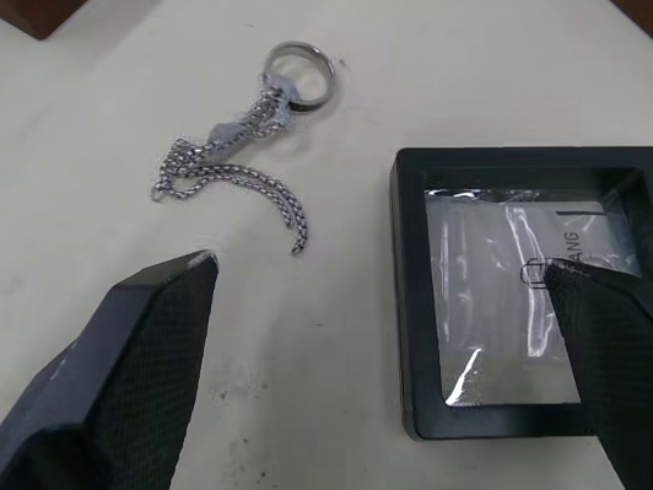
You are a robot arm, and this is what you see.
[INFO] the spot at pixel x=395, y=80 distance from lens: 5.7 in
[INFO] the spot at pixel x=241, y=344 distance from lens: 4.7 in
[INFO] the spot at pixel x=42, y=258 distance from lens: 5.0 in
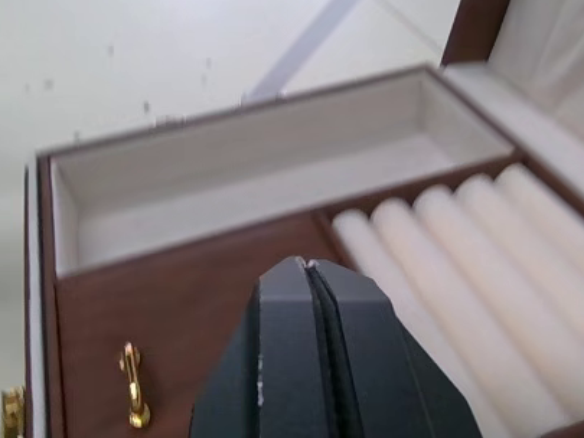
[INFO] the spot at pixel x=104, y=203 distance from lens: 8.5 in
[INFO] the spot at pixel x=94, y=160 distance from lens: 8.2 in
[INFO] the spot at pixel x=486, y=300 distance from lens: 6.0 in
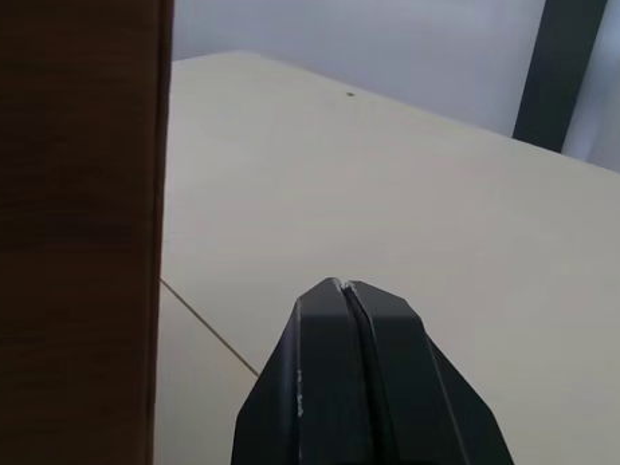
[INFO] the spot at pixel x=128, y=361 distance from lens: 3.0 in
[INFO] the spot at pixel x=138, y=188 distance from lens: 2.7 in
[INFO] the spot at pixel x=34, y=432 distance from lens: 2.9 in
